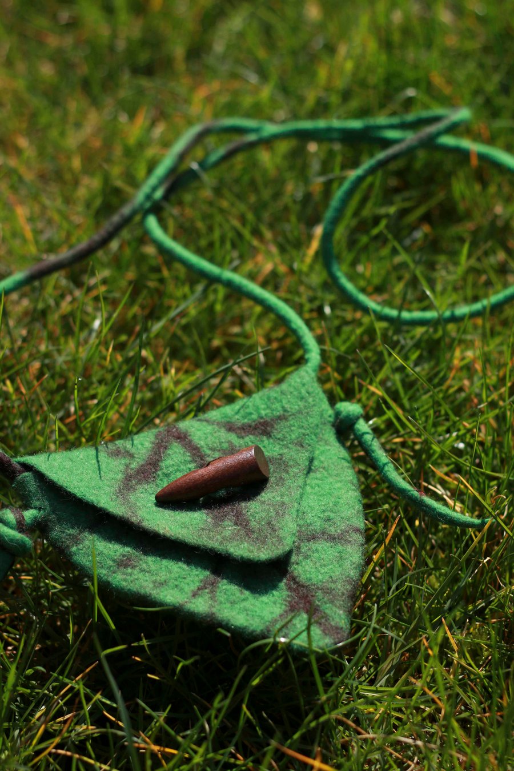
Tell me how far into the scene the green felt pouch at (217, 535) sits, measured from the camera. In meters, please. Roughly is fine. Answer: 0.36 m
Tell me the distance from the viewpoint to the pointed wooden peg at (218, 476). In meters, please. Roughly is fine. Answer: 0.37 m
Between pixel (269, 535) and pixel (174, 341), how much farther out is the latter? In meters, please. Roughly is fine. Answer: 0.12 m
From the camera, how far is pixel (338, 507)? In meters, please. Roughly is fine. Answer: 0.38 m
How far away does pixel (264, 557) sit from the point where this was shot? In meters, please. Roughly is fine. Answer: 0.36 m
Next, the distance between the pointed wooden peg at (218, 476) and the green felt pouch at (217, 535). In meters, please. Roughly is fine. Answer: 0.02 m
